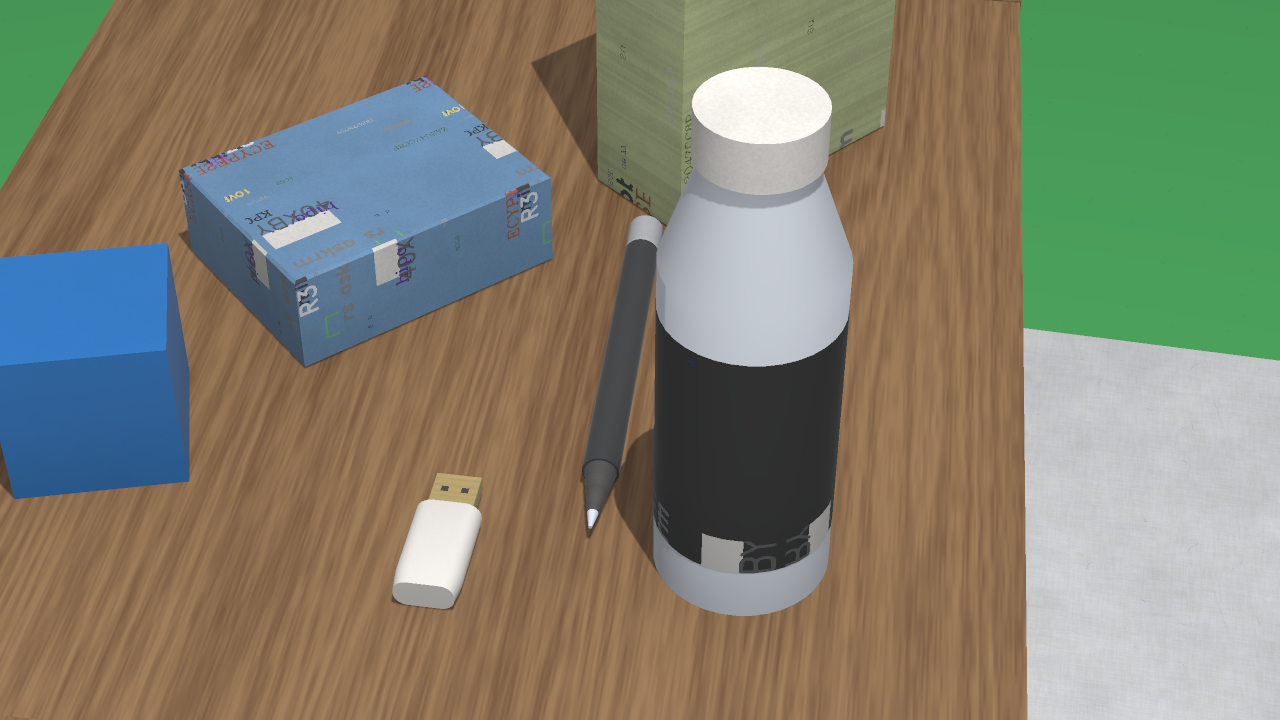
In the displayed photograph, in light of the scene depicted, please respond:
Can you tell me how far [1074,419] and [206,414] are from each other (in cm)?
76.7

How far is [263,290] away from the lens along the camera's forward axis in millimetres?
610

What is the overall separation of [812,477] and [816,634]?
0.141ft

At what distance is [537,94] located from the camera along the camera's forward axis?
715mm

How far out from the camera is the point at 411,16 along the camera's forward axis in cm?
75.2

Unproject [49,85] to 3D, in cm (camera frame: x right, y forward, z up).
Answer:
(-87.2, 321.7, 40.5)

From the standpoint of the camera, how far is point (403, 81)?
0.720 meters

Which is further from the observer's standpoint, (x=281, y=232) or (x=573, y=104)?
(x=573, y=104)

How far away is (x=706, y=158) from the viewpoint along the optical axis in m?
0.465

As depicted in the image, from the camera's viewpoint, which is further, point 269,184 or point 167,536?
point 269,184

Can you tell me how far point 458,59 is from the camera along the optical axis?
0.731 m

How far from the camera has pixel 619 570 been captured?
1.799ft

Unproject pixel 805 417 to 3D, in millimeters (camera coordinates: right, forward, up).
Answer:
(38, 499, -13)

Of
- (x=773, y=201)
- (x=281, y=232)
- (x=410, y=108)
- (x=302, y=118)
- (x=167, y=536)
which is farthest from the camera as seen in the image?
(x=302, y=118)

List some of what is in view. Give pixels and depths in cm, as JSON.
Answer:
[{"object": "plug", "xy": [439, 543], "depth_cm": 54.3}, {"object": "box", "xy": [367, 217], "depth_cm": 61.1}]

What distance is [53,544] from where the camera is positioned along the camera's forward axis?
55.5 centimetres

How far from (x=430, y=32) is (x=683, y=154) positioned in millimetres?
146

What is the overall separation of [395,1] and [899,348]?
0.246 m
